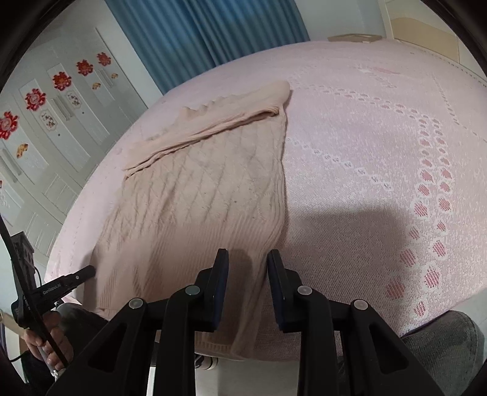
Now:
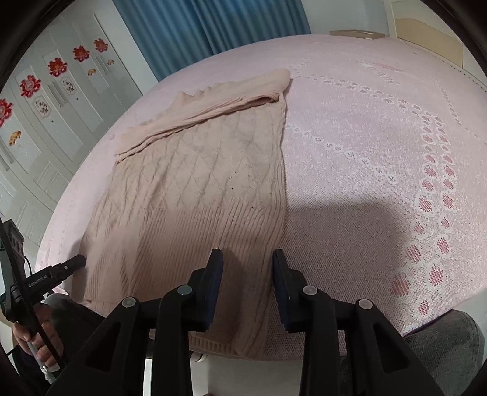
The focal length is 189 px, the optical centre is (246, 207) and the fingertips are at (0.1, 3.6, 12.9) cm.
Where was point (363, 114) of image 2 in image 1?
[361, 122]
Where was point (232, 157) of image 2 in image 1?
[235, 172]
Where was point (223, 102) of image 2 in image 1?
[226, 117]
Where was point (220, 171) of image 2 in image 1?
[225, 186]
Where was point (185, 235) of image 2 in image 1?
[194, 248]
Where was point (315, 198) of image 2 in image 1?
[314, 209]
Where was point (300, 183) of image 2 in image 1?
[299, 195]
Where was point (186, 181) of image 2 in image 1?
[193, 196]
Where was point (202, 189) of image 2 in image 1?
[209, 204]
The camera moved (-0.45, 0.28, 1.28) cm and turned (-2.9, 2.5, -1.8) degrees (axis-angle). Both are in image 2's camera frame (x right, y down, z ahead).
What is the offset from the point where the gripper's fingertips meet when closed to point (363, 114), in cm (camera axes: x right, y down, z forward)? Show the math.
Match in image 1: (361, 122)
Lens distortion: too large to triangulate
Depth: about 19.5 cm
Right of the camera: about 15.8 cm
Down from the camera: about -12.5 cm
Offset = (right, down, depth) - fingertips = (15.8, -12.5, 19.5) - (0.1, 3.6, 12.9) = (15.7, -16.1, 6.6) cm
Between the fingers? no
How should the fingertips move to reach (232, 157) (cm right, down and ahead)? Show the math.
Match in image 1: (235, 172)
Lens distortion: small
With the camera's turn undone = (235, 172) rotated by (2.9, -2.5, 1.8) degrees = (228, 161)
Parallax in x = 228 - 232 = -4 px, too small to triangulate
Depth: about 20.0 cm
Right of the camera: about -1.6 cm
Down from the camera: about -5.4 cm
Offset = (right, down, depth) - fingertips = (-1.6, -5.4, 20.0) - (0.1, 3.6, 12.9) = (-1.7, -9.0, 7.1) cm
Between the fingers? no
